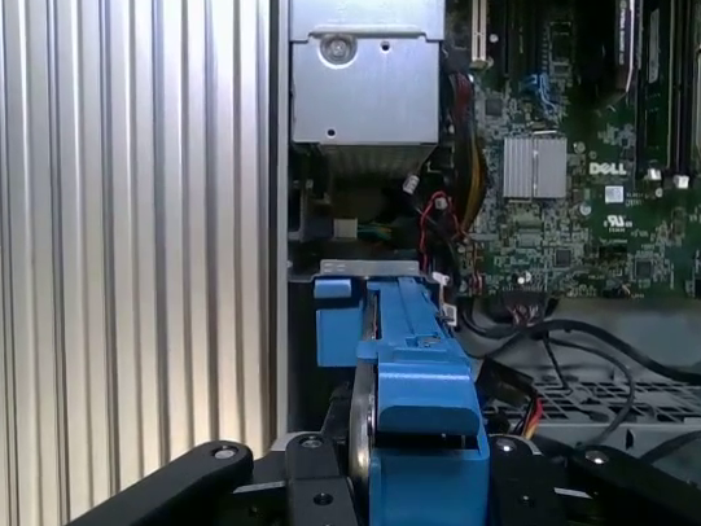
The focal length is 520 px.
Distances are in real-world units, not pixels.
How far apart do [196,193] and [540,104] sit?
25.9 cm

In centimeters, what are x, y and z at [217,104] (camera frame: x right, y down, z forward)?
(-10.0, -11.9, 38.4)

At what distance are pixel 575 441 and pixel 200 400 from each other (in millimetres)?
263

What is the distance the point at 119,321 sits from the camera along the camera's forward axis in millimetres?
390

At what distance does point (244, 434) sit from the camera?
0.392 metres

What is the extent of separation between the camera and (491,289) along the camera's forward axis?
365mm

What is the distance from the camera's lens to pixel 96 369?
392 millimetres

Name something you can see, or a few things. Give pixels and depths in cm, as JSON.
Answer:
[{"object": "carrier", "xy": [412, 377], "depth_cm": 10.3}]

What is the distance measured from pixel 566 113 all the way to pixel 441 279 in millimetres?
156

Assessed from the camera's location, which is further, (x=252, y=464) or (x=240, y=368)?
(x=240, y=368)

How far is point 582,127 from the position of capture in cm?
35.8

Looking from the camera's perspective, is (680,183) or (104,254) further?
(104,254)

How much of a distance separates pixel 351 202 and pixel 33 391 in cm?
28.6

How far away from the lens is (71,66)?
38.4 cm

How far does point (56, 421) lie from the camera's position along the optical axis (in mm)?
394

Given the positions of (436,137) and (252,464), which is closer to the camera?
(252,464)

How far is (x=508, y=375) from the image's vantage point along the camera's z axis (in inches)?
9.04

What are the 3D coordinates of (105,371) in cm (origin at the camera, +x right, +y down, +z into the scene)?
(-18.6, 8.2, 39.2)
